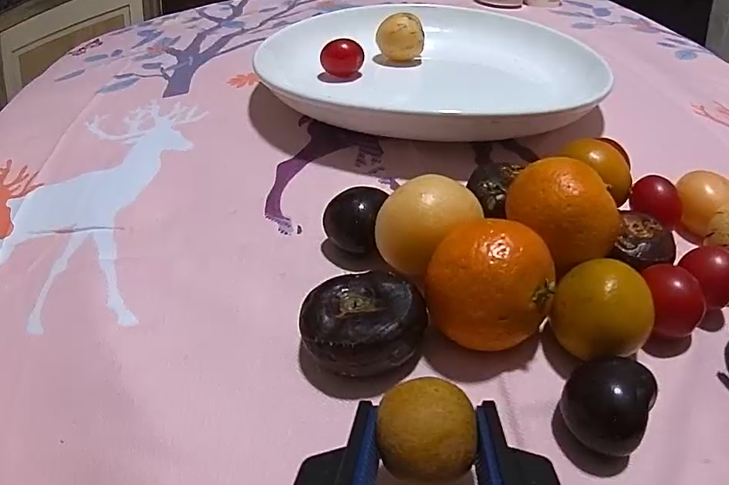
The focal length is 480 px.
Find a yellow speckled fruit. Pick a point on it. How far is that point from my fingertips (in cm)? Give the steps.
Where the fingertips would meet: pixel (423, 424), depth ≈ 13.1 cm
Yellow speckled fruit: pixel (424, 420), depth ≈ 10.7 cm
Ahead = object depth - fingertip depth = 10.7 - 13.1 = -2.4 cm
Right of the fingertips ≈ 0.0 cm
Down from the fingertips ≈ -0.7 cm
Distance = √(ahead² + right² + down²) = √((-2.4)² + 0.0² + (-0.7)²) = 2.5 cm
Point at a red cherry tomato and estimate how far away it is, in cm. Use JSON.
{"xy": [709, 263], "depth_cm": 17.3}
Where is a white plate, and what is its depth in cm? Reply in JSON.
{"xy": [493, 74], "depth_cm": 33.8}
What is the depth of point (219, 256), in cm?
19.9
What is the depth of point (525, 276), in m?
0.148
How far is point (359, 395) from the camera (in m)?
0.156
